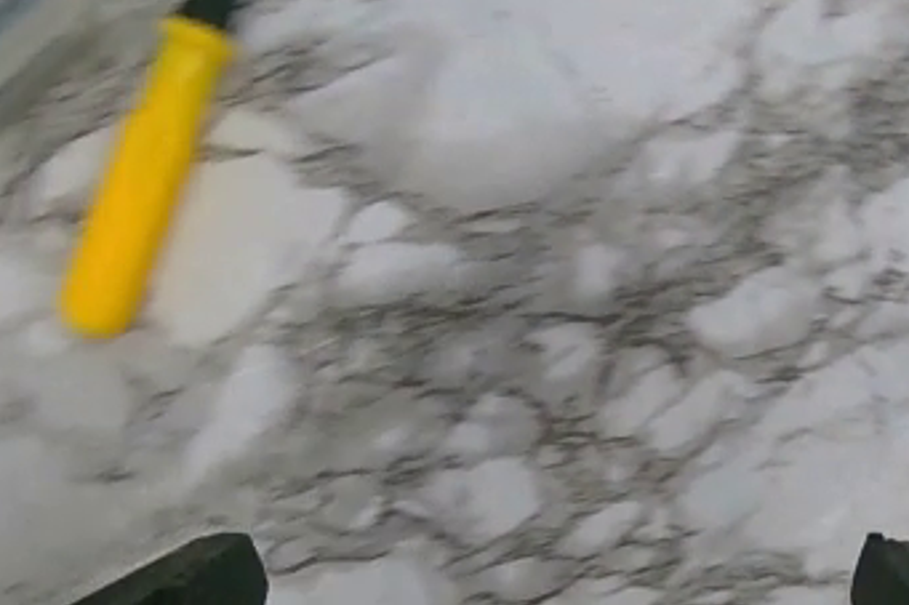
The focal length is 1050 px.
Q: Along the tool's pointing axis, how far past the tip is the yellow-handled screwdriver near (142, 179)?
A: About 13.3 centimeters.
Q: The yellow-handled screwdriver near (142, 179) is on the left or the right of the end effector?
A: Left.
